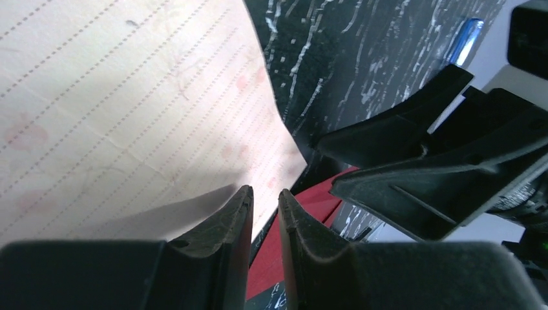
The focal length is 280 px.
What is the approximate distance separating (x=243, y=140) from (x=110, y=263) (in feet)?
0.399

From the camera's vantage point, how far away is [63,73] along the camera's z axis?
0.078 m

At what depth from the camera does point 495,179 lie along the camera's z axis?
0.162m

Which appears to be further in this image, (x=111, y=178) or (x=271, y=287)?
(x=271, y=287)

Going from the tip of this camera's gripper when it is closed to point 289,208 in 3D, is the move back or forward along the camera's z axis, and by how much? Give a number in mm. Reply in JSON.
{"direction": "back", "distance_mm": 41}

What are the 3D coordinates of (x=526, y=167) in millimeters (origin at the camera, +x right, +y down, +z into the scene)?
(141, 5, 151)

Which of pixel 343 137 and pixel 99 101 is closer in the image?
pixel 99 101

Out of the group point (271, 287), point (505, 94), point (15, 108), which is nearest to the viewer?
point (15, 108)

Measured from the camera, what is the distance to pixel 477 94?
0.632 feet

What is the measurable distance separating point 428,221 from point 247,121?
142 mm

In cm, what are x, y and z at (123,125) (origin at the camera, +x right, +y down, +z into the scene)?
(-5.2, -1.1, 9.8)

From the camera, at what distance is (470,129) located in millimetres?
185

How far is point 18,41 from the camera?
0.067m

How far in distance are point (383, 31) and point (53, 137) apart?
8.78 inches

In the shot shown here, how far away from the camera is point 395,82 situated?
0.298 m

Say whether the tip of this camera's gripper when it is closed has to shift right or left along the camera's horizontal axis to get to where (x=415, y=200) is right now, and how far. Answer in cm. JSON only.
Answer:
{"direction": "right", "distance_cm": 9.7}

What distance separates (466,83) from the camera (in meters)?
0.194

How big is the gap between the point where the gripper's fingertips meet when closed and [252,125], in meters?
0.036

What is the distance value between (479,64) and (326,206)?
1.930 ft

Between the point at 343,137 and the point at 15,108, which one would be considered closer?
the point at 15,108

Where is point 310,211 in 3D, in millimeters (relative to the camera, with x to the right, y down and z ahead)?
(43, 55, 288)

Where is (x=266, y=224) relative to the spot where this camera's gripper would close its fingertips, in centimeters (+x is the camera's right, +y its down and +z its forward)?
(0.0, 3.7, 7.8)

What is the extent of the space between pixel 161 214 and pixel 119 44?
7.9 centimetres

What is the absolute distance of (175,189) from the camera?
133 mm

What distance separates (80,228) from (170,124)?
0.169ft

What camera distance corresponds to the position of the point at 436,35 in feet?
1.073

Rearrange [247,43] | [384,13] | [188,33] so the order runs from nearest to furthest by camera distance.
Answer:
[188,33]
[247,43]
[384,13]
